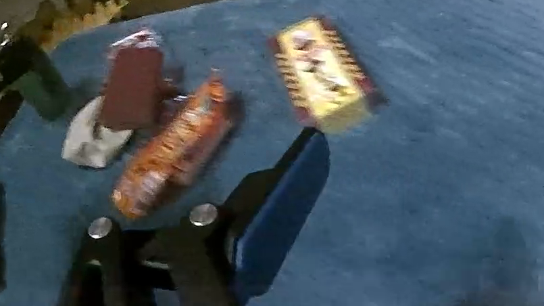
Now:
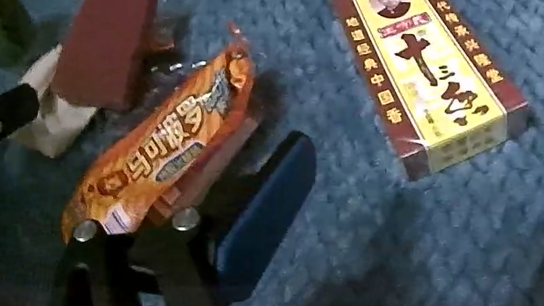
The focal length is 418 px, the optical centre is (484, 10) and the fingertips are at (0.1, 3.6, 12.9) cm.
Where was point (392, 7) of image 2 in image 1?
[302, 43]
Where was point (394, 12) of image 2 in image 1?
[304, 46]
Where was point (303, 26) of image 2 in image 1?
[256, 63]
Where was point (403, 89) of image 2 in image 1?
[305, 88]
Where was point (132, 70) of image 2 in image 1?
[152, 103]
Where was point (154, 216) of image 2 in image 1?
[174, 179]
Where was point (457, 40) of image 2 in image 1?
[338, 57]
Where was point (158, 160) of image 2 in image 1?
[176, 147]
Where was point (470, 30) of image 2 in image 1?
[351, 51]
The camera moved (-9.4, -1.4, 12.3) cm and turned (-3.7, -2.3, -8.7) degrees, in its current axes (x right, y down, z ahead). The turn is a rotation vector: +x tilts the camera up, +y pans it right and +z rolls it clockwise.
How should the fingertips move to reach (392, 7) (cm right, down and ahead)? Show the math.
In image 1: (302, 43)
Lens distortion: too large to triangulate
Depth by eye ≈ 22.1 cm
Right of the camera = (x - centre x) * depth / focal length = (392 - 484) * 22.1 / 418 = -4.9 cm
Down from the camera = (y - centre y) * depth / focal length = (7 - 10) * 22.1 / 418 = -0.2 cm
Offset = (right, down, depth) - fingertips = (-4.9, -0.2, 22.1) - (0.1, 3.6, 12.9) = (-5.0, -3.8, 9.2) cm
Between the fingers? no
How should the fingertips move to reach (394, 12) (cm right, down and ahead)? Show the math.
In image 1: (304, 46)
Lens distortion: too large to triangulate
Depth by eye ≈ 21.8 cm
Right of the camera = (x - centre x) * depth / focal length = (394 - 484) * 21.8 / 418 = -4.7 cm
Down from the camera = (y - centre y) * depth / focal length = (12 - 10) * 21.8 / 418 = 0.1 cm
Offset = (right, down, depth) - fingertips = (-4.7, 0.1, 21.8) - (0.1, 3.6, 12.9) = (-4.8, -3.5, 8.9) cm
Between the fingers? no
